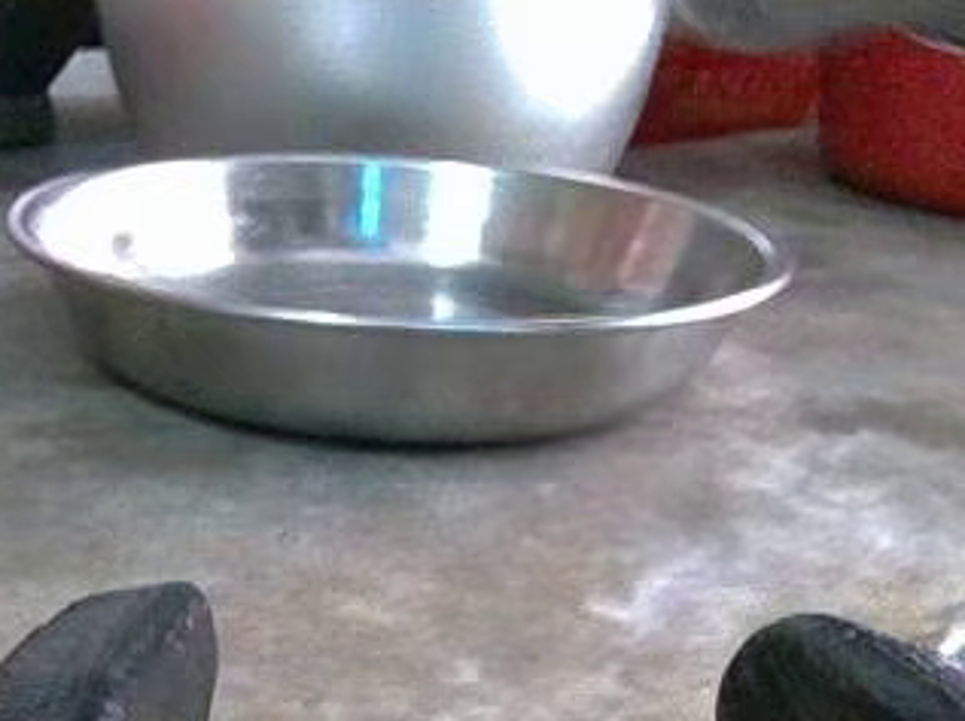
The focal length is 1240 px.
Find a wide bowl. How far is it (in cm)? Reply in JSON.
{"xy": [595, 281], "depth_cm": 31.6}
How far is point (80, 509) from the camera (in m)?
0.20
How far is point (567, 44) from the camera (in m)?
0.34
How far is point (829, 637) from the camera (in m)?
0.09
